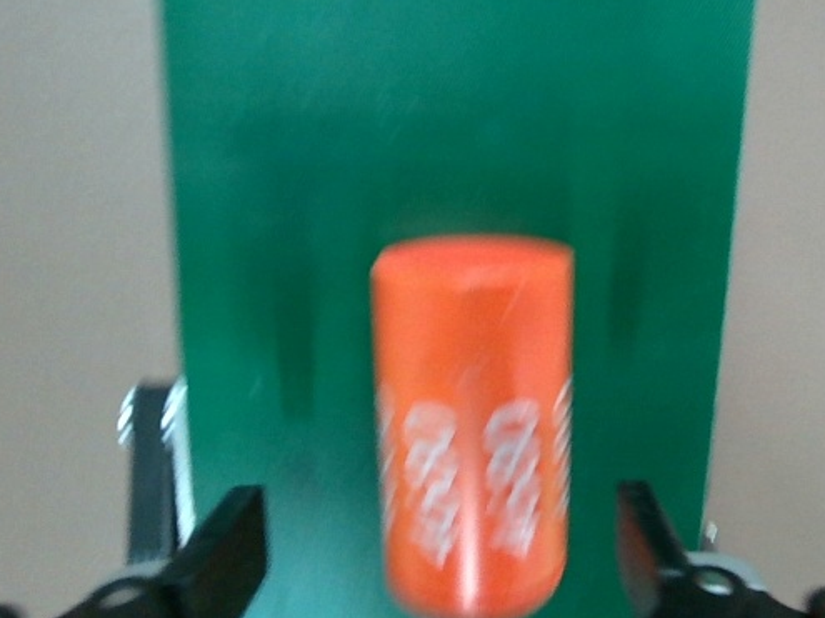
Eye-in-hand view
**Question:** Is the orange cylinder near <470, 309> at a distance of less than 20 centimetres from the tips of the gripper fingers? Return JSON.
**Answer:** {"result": true}

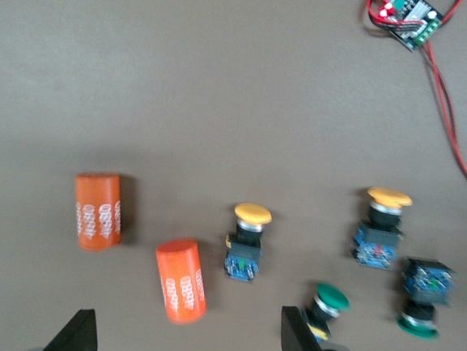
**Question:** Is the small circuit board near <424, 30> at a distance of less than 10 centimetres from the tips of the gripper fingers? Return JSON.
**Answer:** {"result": false}

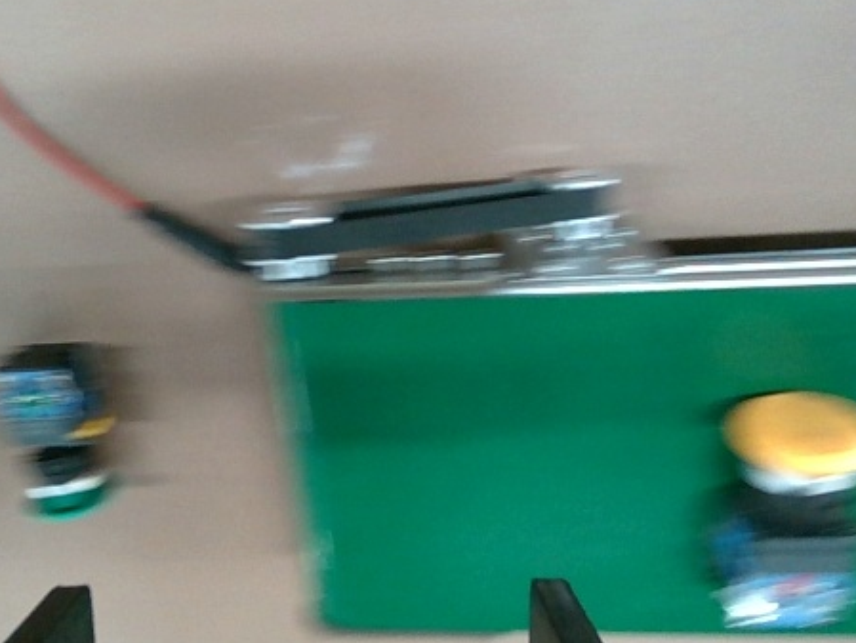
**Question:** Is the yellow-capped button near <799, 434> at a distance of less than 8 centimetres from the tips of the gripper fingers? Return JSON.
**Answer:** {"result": false}

